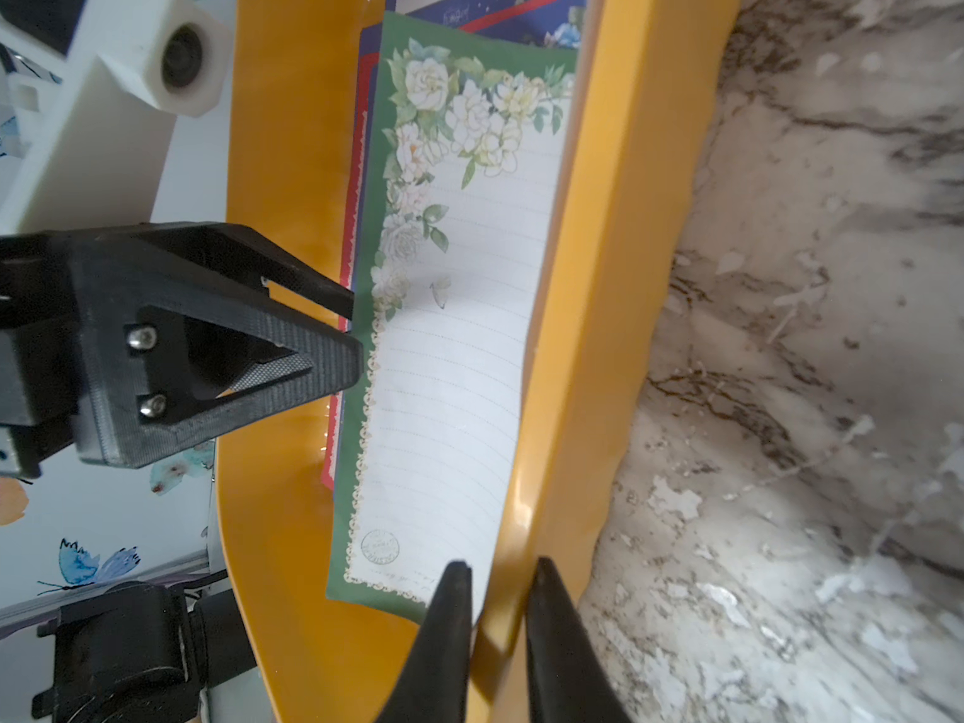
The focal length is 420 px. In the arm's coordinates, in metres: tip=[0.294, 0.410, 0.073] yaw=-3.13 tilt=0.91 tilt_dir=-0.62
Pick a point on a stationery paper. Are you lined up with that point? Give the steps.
Stationery paper: at (470, 113)
Spot straight below the gripper: (634, 512)
Offset right in the image ≈ -0.040 m
Offset up in the image ≈ 0.125 m
Image right, in the arm's axes = (cos(yaw), sin(yaw)) = (cos(-3.13), sin(-3.13)) = (-1.000, -0.012)
Image up, in the arm's axes = (-sin(yaw), cos(yaw)) = (0.012, -1.000)
Move = offset right × image right + offset up × image up = -0.040 × (-1.000, -0.012) + 0.125 × (0.012, -1.000) = (0.042, -0.125) m
Goal = tip + move = (0.294, 0.410) + (0.042, -0.125) = (0.336, 0.285) m
Distance to move = √(0.042² + (-0.125)²) = 0.132 m
Lined up (within 0.02 m)? 0.132 ≥ 0.02, so no
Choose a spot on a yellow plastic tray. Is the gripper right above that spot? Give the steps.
Yellow plastic tray: at (331, 648)
Spot straight below the gripper: (634, 512)
Offset right in the image ≈ -0.143 m
Offset up in the image ≈ -0.091 m
Image right, in the arm's axes = (cos(yaw), sin(yaw)) = (cos(-3.13), sin(-3.13)) = (-1.000, -0.012)
Image up, in the arm's axes = (-sin(yaw), cos(yaw)) = (0.012, -1.000)
Move = offset right × image right + offset up × image up = -0.143 × (-1.000, -0.012) + (-0.091) × (0.012, -1.000) = (0.142, 0.093) m
Goal = tip + move = (0.294, 0.410) + (0.142, 0.093) = (0.436, 0.503) m
Distance to move = √(0.142² + 0.093²) = 0.170 m
Lined up (within 0.02 m)? 0.170 ≥ 0.02, so no
